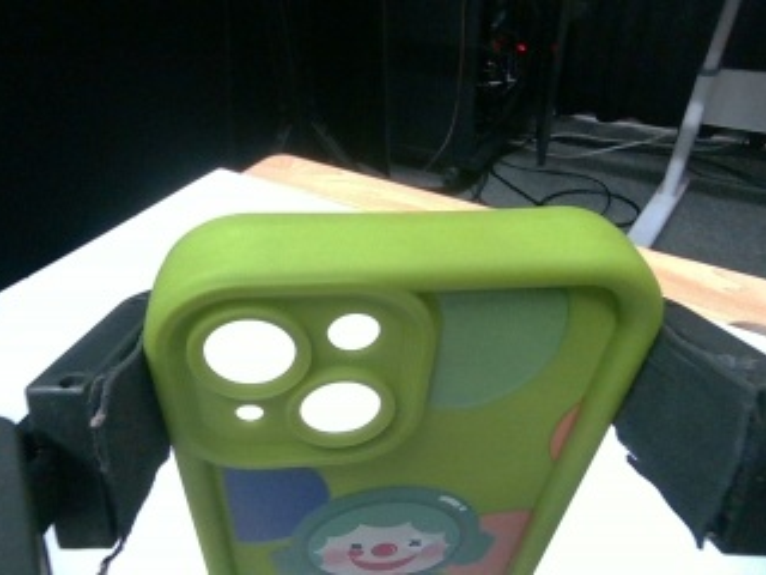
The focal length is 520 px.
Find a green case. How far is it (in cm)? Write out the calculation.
Location: (393, 353)
Opposite edges: (162, 397), (626, 389)
Span in the image = √((626 − 162)² + (397 − 389)²) = 464 px
Actual span ≈ 7.1 cm
Depth = focal length × actual span ÷ span in the image = 520 × 7.1 ÷ 464 = 8.0 cm
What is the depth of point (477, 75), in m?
1.661
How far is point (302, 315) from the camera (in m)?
0.071
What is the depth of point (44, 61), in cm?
98.9
